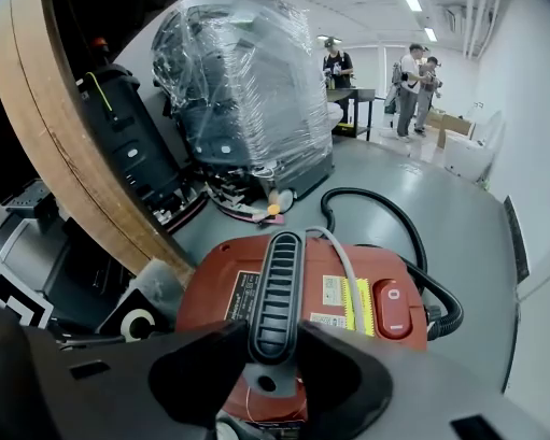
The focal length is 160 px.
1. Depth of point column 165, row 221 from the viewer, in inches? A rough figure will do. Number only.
36
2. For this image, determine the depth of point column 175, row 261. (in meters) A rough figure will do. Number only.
0.48
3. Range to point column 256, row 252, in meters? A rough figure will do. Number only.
0.18
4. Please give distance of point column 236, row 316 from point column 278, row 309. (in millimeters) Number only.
59
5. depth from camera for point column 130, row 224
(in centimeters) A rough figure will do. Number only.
35
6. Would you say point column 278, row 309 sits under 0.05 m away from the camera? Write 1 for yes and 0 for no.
0
